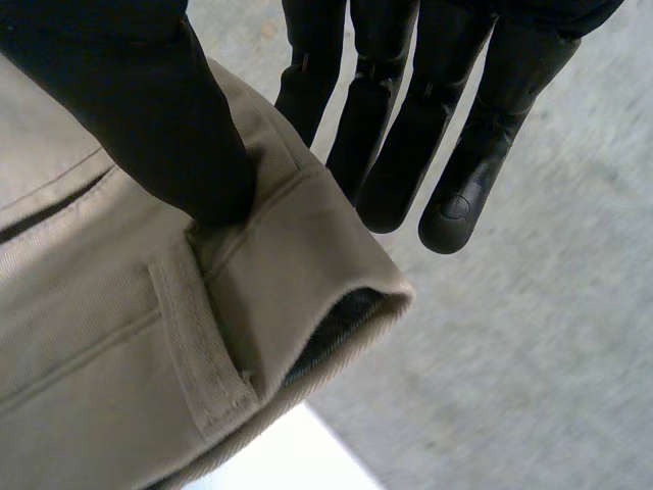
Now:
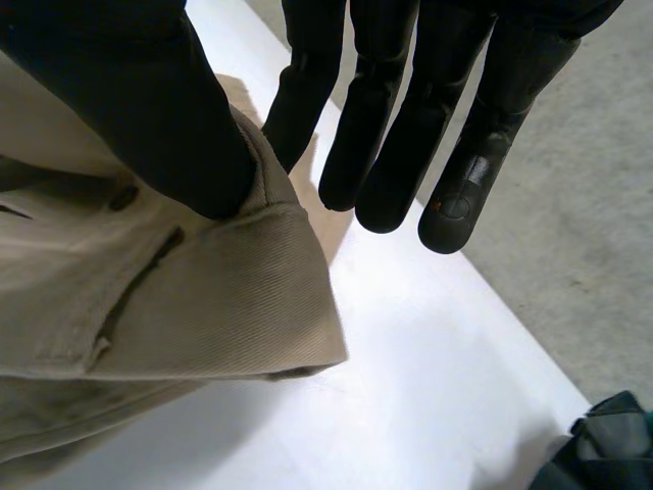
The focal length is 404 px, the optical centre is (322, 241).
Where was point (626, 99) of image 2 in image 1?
[444, 266]
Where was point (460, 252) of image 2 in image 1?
[318, 419]
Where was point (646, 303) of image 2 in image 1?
[495, 461]
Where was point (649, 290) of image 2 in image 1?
[495, 447]
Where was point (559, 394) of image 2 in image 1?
out of view
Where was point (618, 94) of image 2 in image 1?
[437, 262]
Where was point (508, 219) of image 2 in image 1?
[361, 381]
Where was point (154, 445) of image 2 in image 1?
out of view
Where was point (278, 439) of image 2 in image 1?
out of view
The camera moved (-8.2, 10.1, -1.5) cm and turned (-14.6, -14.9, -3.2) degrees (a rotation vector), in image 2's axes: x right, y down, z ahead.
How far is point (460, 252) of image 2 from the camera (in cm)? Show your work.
In image 1: (318, 419)
Lens distortion: small
With the camera's turn undone = (318, 419) rotated by (14.6, 14.9, 3.2) degrees = (415, 311)
Parallax in y = 311 - 252 = 59 px
Pixels from centre = 311 - 241 = 70 px
Depth = (focal length * move down - pixels from centre * move ahead) / parallax = (404 * 10.1 - 70 * (-1.5)) / 59 = (4080.4 - (-105)) / 59 = 4185.4 / 59 = 70.9 cm
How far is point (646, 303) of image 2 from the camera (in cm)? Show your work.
In image 1: (495, 461)
Lens distortion: small
With the camera's turn undone = (495, 461) rotated by (14.6, 14.9, 3.2) degrees = (598, 375)
Parallax in y = 375 - 303 = 72 px
Pixels from centre = 375 - 241 = 134 px
Depth = (focal length * move down - pixels from centre * move ahead) / parallax = (404 * 10.1 - 134 * (-1.5)) / 72 = (4080.4 - (-201)) / 72 = 4281.4 / 72 = 59.5 cm
